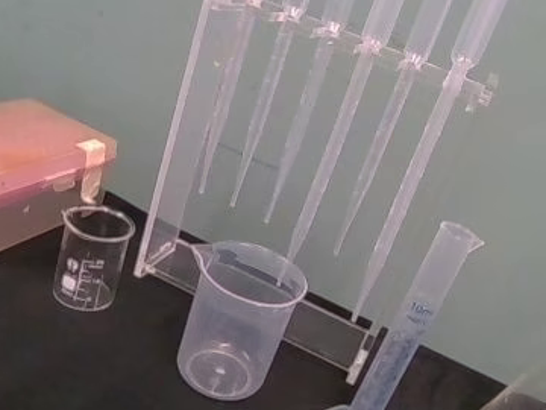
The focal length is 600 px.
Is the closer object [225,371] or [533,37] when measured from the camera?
[225,371]

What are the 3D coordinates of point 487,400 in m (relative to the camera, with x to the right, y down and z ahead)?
(0.141, 0.128, 0.384)

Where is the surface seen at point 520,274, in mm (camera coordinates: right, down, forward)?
(268, 75, 634)

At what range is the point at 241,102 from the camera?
0.67 metres

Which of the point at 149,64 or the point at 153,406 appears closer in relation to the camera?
the point at 153,406

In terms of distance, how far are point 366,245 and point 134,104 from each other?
33.1 cm

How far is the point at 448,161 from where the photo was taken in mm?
588

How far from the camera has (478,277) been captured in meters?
0.65

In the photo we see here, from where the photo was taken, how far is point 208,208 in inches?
27.94

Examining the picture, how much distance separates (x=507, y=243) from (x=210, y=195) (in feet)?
1.10

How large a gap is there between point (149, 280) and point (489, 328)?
43.8 centimetres

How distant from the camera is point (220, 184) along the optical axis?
2.277ft

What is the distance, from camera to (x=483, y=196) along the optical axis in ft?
2.05

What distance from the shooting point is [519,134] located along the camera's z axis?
1.952 feet

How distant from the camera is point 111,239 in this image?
354mm

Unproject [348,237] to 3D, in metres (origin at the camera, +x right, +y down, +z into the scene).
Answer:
(0.085, 0.037, 0.669)

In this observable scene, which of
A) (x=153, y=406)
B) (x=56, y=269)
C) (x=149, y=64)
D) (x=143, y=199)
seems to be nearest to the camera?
(x=153, y=406)

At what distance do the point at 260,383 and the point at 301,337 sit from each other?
66mm

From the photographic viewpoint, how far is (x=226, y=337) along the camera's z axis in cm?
29.6

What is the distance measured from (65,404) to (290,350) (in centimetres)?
14.0

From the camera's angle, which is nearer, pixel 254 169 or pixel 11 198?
pixel 11 198

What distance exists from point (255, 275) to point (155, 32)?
45.6 cm

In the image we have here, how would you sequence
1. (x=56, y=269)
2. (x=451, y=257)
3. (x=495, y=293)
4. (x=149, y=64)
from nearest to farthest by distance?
(x=451, y=257) < (x=56, y=269) < (x=495, y=293) < (x=149, y=64)
